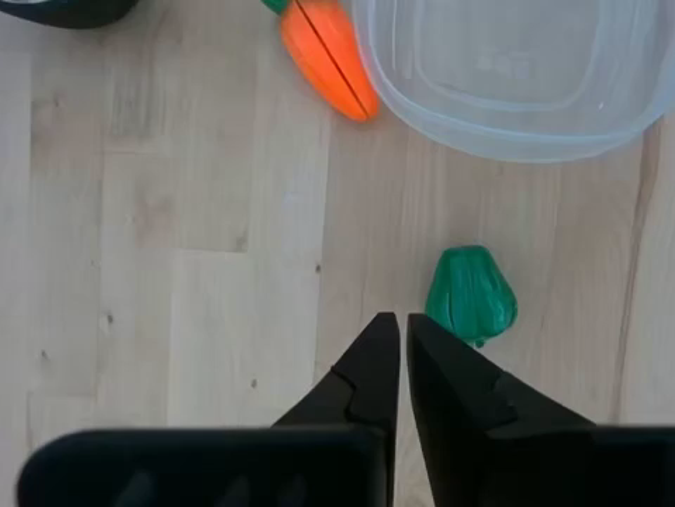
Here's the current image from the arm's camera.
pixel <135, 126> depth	28.9 centimetres
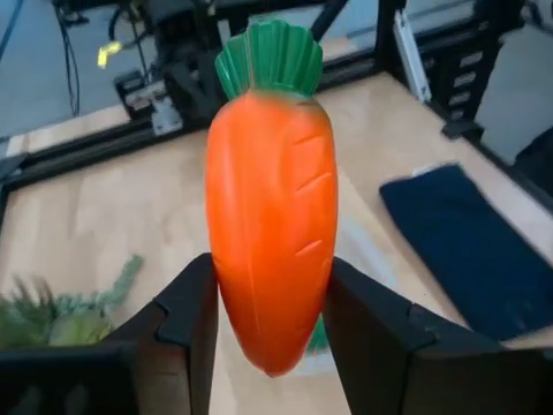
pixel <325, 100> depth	68.6 centimetres
